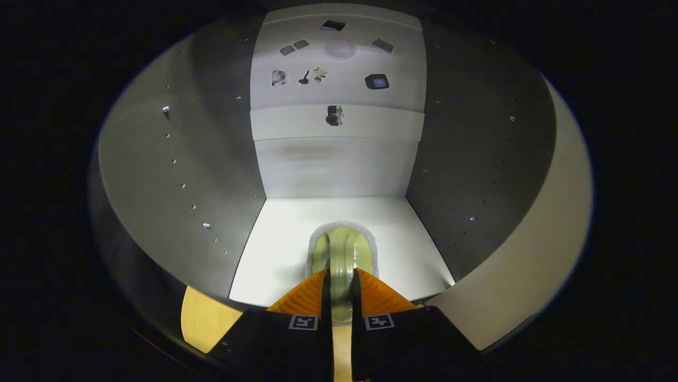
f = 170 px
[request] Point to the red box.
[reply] red box not visible
[request] Give the pixel coordinates of the white cabinet floor.
[reply] (280,244)
